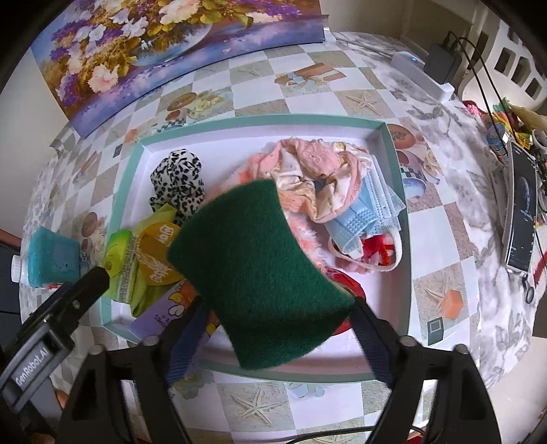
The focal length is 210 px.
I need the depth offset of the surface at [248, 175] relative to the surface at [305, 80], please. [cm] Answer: -8.3
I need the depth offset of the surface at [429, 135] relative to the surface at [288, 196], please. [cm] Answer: 6.2
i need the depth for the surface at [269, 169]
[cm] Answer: 13.9
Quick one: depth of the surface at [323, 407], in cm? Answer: 14.4
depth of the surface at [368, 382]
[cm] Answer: 14.4
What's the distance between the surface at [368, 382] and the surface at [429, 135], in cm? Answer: 29.0
